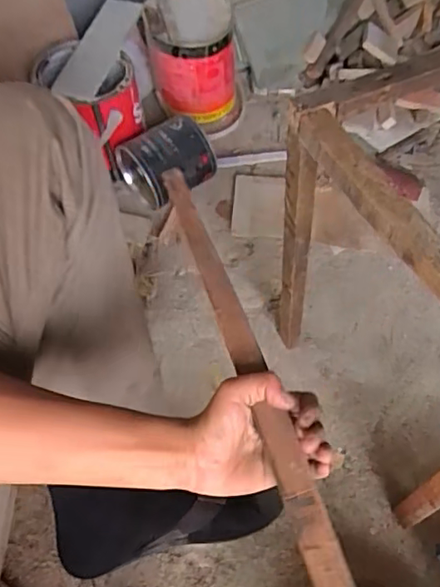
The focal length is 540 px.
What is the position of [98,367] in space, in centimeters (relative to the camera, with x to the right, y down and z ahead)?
(-11.7, 8.0, 56.7)

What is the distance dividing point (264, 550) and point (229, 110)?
31.05 inches

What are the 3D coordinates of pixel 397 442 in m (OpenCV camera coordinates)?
(0.255, 0.215, 0.723)

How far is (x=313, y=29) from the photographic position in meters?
1.20

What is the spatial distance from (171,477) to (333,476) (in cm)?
35.3

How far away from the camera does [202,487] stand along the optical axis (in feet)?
1.38

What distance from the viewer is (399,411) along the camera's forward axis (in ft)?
2.43

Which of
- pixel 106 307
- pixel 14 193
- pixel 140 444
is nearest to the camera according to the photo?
pixel 140 444

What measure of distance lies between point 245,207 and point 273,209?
48 mm

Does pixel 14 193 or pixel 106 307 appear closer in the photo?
pixel 14 193

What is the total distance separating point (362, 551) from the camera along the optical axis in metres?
0.63

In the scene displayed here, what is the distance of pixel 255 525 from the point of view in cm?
63.8

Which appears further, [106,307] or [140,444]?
[106,307]

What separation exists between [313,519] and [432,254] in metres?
0.22

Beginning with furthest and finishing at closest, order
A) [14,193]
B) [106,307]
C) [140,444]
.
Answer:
[106,307] → [14,193] → [140,444]

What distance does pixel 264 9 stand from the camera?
1143mm

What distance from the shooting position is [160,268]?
0.93 meters

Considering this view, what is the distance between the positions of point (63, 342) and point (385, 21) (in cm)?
103.8

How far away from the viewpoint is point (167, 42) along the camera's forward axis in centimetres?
100.8

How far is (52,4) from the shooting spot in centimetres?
101.2

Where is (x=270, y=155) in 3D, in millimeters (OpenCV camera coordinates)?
(103, -240, 1054)

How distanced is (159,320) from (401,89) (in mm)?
496
